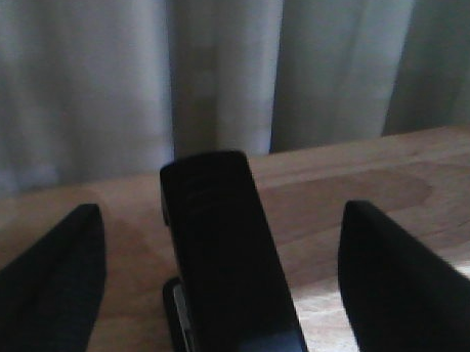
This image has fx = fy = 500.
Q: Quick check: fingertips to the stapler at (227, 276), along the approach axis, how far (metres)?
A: 0.043
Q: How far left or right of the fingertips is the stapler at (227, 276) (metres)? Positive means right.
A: 0.002
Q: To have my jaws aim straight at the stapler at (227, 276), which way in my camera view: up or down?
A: down
